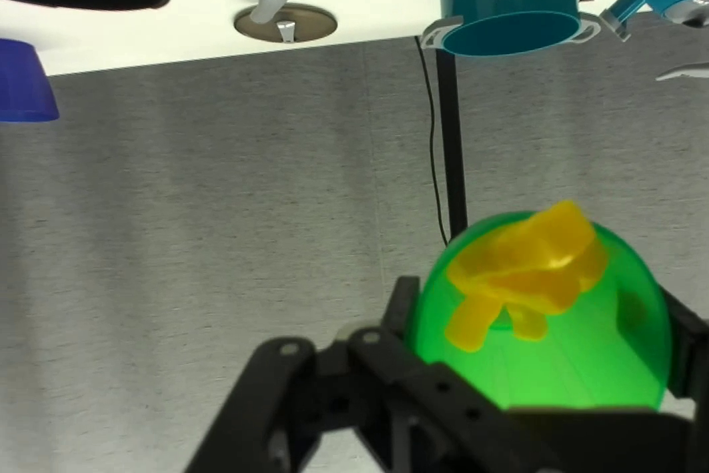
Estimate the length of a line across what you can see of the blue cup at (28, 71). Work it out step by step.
True size ≈ 8.3 cm
Endpoints: (28, 43), (28, 121)
Size in the image = 121 − 43 = 78 px
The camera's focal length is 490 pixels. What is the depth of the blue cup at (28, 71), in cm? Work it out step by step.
Depth = focal length × true size / size in the image = 490 × 8.3 / 78 = 52.1 cm
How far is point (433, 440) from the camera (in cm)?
8.6
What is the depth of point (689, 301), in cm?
110.4
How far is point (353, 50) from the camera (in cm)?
102.5
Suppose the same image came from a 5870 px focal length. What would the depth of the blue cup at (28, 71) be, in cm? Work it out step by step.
Depth = focal length × true size / size in the image = 5870 × 8.3 / 78 = 624.6 cm
